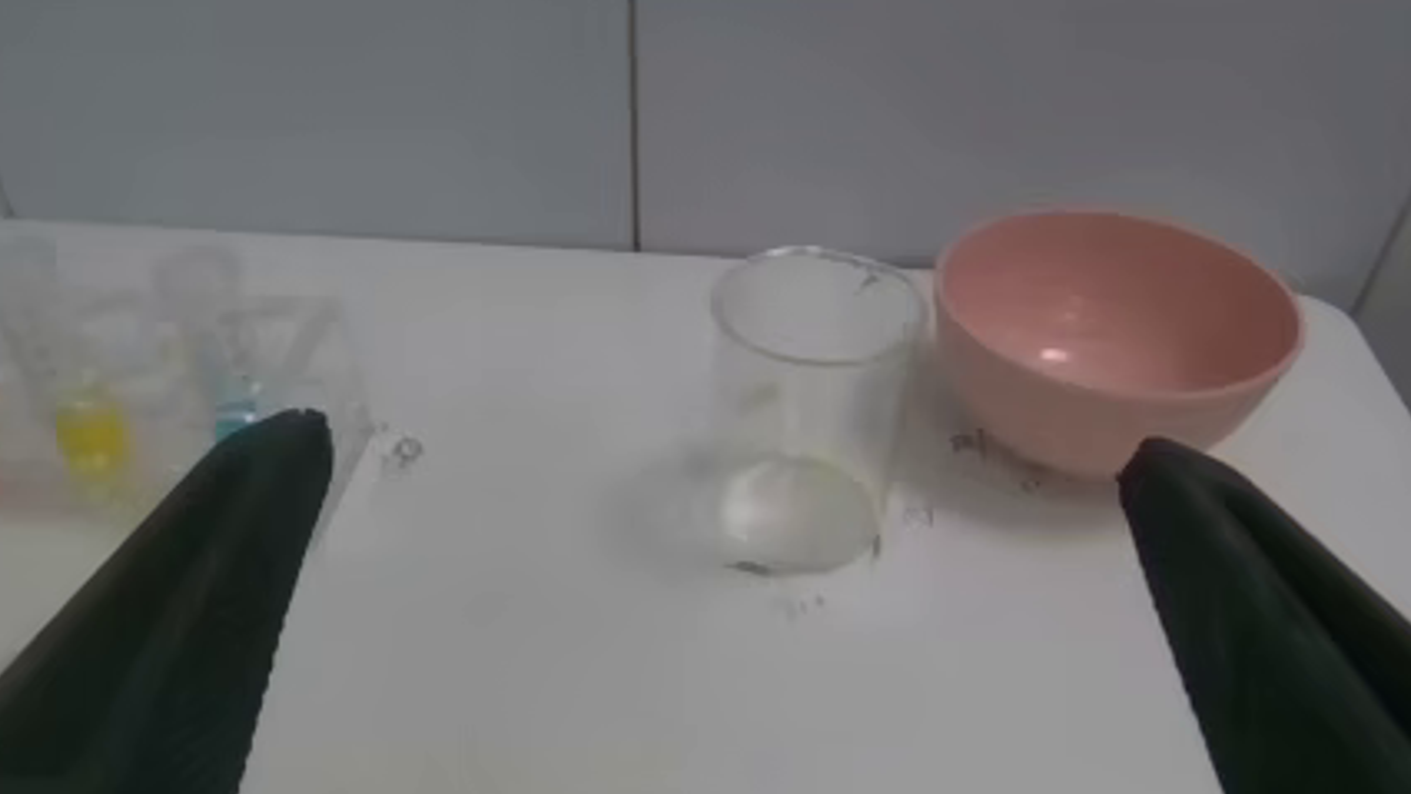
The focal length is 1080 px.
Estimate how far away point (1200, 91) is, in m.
0.523
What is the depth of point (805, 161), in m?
0.575
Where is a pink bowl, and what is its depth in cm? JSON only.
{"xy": [1117, 327], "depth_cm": 50.8}
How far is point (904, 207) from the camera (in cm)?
58.6
